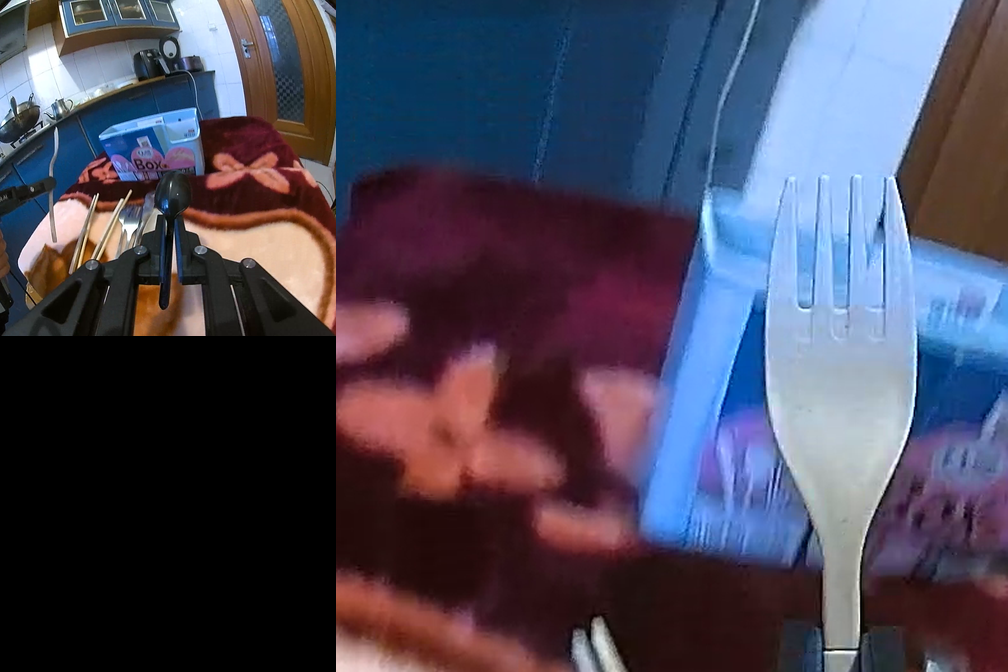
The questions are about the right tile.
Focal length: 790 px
Looking at this photo, what's the depth of the pale plastic fork located at (x=841, y=388), in cm? Use a full sentence.
Looking through the camera, the pale plastic fork located at (x=841, y=388) is about 12.9cm away.

How far away does the spot at (x=840, y=146) sit from the point where this was shot, in cm? Use a full sentence.
Relative to the camera, the spot at (x=840, y=146) sits at a depth of 155.4cm.

Depth order question: does the spot at (x=752, y=504) come after the spot at (x=412, y=210) going away from the camera?
no

In this picture, how far from the camera is the spot at (x=631, y=455), in cm? Use a full sentence.
The depth of the spot at (x=631, y=455) is 33.4cm.

I need the actual distance from the spot at (x=752, y=504) to the pale plastic fork located at (x=841, y=388), not the on-screen one. Report lengths in cm. Use a full sentence.
The real-world distance between the spot at (x=752, y=504) and the pale plastic fork located at (x=841, y=388) is approximately 15.2cm.

